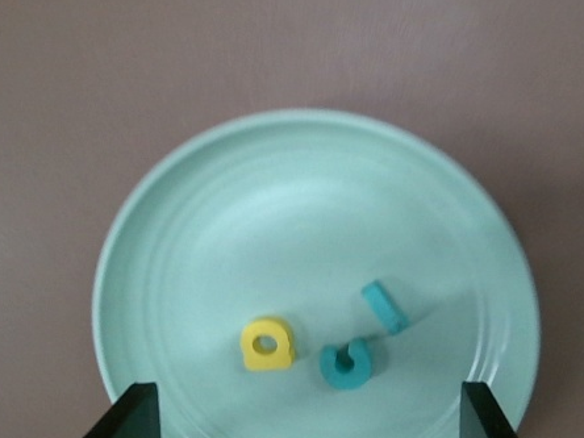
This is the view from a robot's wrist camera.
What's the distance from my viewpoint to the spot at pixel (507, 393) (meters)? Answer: 0.221 meters or so.
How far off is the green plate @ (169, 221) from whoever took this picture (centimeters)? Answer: About 24.3 centimeters from the camera.
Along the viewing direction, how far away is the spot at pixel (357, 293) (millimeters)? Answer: About 241 millimeters.
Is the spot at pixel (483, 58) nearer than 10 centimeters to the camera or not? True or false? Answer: False.
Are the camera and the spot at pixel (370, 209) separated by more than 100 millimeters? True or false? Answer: True.
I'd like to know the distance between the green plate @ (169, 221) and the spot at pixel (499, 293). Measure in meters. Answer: Somewhere around 0.153 meters.
